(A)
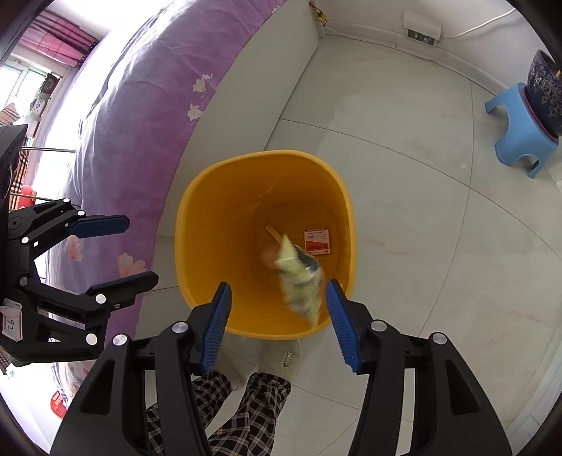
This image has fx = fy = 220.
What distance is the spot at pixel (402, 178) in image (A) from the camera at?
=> ~529 mm
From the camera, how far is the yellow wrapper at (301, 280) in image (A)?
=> ~197 mm
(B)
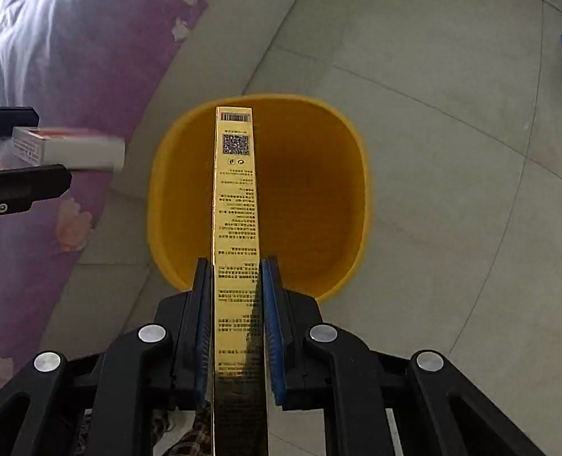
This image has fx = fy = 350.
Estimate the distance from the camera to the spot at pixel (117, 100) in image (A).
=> ~199 mm
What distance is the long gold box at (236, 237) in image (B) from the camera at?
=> ~125 mm
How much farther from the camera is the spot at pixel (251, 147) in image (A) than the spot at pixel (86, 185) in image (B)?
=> 228 mm
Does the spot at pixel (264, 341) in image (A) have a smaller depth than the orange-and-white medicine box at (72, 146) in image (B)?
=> No
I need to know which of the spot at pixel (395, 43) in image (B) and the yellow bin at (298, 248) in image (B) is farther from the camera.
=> The spot at pixel (395, 43) in image (B)
